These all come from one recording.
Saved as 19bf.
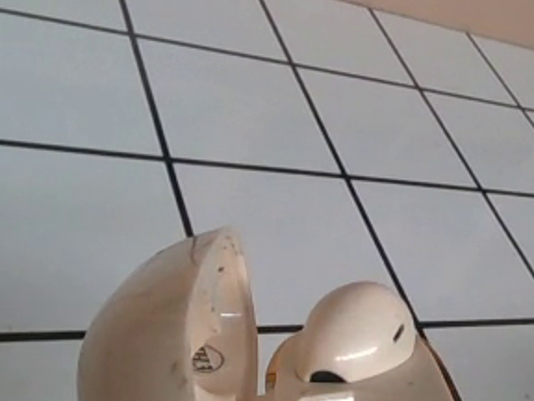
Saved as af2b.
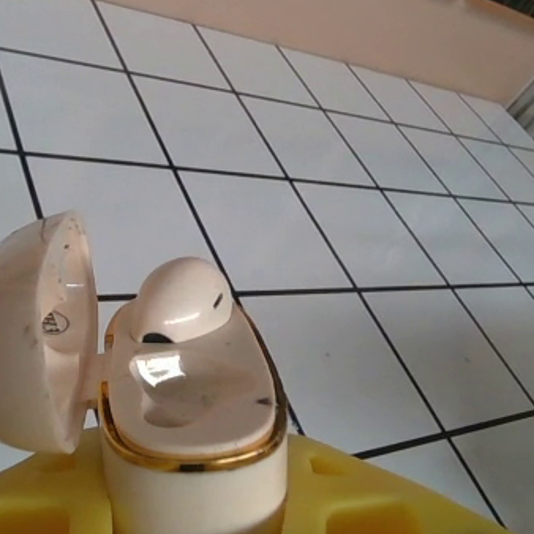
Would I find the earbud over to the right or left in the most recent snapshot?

left

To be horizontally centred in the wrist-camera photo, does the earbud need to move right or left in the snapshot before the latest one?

left

